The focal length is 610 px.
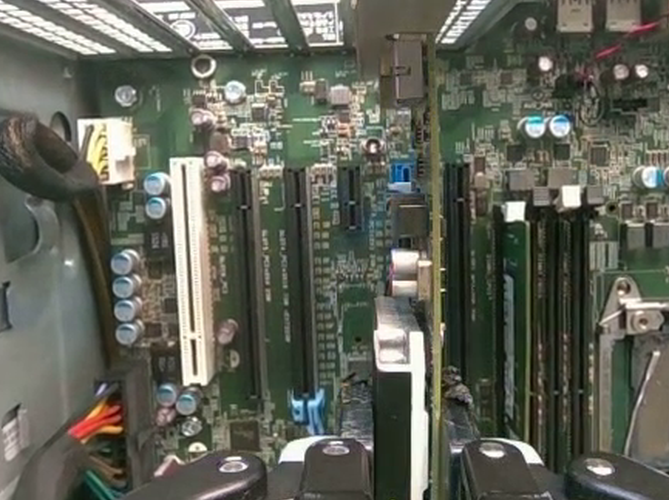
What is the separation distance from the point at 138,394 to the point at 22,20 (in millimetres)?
136

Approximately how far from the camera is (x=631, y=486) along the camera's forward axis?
9.2 cm

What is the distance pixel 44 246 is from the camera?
0.205 m

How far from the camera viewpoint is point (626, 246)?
0.230m

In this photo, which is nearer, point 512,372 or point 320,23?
point 320,23

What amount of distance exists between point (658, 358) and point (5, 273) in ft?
0.784

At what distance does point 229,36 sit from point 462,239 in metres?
0.113

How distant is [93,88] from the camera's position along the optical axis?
0.235m

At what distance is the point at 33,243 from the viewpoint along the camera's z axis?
20.2 cm

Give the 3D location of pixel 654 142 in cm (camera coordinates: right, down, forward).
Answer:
(12.6, -4.2, 23.0)

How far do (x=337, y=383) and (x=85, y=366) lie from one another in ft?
0.315

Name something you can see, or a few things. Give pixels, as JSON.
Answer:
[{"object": "gpu", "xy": [407, 346]}]

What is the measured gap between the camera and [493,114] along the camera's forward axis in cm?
23.1

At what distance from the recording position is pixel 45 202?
0.200 m

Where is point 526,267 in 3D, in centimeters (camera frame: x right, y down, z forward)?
(6.7, 0.6, 20.8)

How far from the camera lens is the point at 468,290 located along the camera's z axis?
0.781ft

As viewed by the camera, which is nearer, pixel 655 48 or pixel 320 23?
pixel 320 23

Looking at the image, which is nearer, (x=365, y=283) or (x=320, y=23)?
(x=320, y=23)
